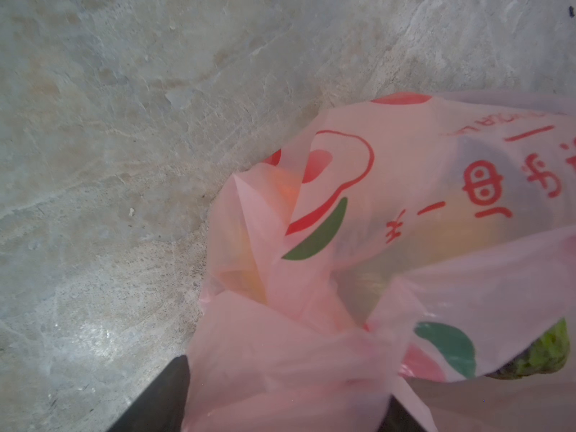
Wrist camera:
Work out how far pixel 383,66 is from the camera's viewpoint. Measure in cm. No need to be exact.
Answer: 22 centimetres
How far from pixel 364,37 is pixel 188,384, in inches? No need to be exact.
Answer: 10 inches
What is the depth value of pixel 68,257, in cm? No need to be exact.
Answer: 13 centimetres
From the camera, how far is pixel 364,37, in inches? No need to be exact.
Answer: 9 inches
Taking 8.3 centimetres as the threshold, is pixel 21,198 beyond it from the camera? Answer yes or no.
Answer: Yes
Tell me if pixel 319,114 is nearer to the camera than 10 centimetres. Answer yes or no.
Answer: No
